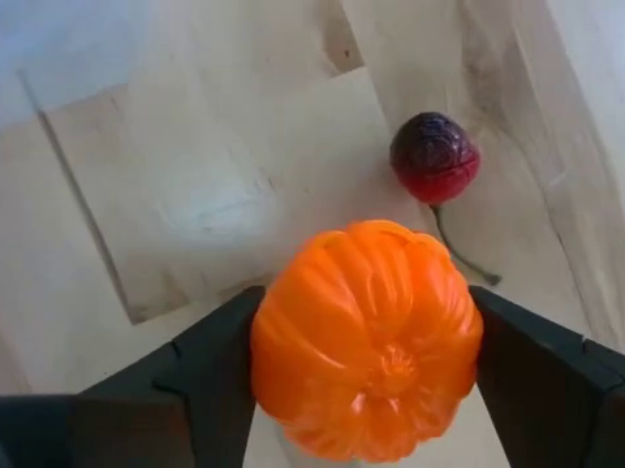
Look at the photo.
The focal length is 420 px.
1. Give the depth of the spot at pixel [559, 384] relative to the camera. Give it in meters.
0.066 meters
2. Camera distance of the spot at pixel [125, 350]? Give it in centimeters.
12.1 centimeters
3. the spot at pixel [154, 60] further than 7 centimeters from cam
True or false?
True
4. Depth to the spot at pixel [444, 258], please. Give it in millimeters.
92 millimeters
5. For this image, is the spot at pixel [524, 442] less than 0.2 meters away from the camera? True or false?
True
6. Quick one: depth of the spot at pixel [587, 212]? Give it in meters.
0.122 meters
